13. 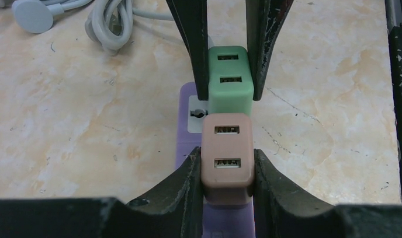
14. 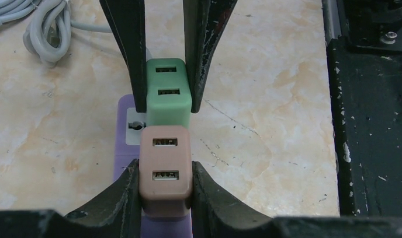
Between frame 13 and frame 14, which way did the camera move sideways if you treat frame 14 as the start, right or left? left
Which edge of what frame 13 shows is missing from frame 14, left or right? left
